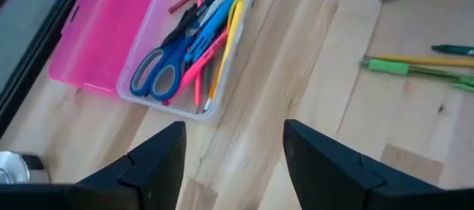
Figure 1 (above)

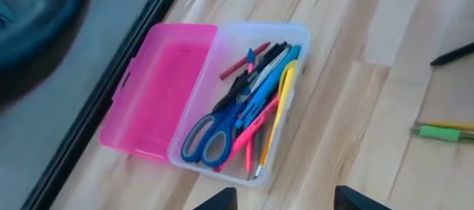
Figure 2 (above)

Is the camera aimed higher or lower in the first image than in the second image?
lower
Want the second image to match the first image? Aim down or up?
down
